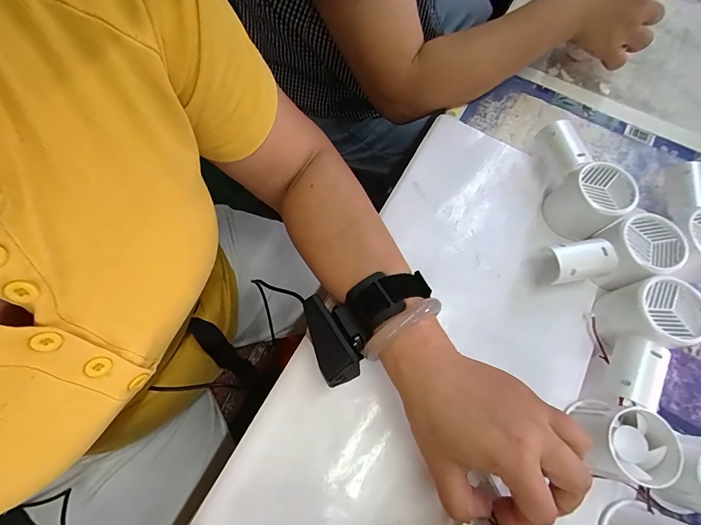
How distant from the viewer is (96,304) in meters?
0.191

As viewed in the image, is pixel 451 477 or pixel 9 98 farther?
pixel 451 477

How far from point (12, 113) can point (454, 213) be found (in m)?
0.336

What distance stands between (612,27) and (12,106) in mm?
500

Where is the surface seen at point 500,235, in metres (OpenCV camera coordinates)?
(0.150, -0.027, 0.358)

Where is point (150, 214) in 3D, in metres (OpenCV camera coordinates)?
(-0.118, -0.028, 0.205)

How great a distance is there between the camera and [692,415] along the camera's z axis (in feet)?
1.014

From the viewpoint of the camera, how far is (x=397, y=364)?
24.3 cm

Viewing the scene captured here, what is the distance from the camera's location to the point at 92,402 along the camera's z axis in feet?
0.655

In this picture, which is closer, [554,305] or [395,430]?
[395,430]

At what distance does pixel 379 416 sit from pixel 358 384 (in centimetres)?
3.1

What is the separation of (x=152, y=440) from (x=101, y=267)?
1.044 feet

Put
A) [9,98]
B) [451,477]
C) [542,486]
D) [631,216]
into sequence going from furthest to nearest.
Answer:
[631,216]
[451,477]
[542,486]
[9,98]

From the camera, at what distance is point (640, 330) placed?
11.52 inches

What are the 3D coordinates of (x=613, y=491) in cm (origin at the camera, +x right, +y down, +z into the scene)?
(20.5, 17.9, 27.9)

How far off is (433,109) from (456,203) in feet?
0.400

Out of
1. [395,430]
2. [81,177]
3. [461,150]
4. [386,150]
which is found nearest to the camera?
[81,177]

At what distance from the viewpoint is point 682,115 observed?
17.03 inches

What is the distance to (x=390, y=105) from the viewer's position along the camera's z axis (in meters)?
0.407

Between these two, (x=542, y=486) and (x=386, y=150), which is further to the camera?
(x=386, y=150)

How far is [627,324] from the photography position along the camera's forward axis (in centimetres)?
30.2

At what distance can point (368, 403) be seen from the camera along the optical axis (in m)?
0.294

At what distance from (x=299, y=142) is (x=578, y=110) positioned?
351mm
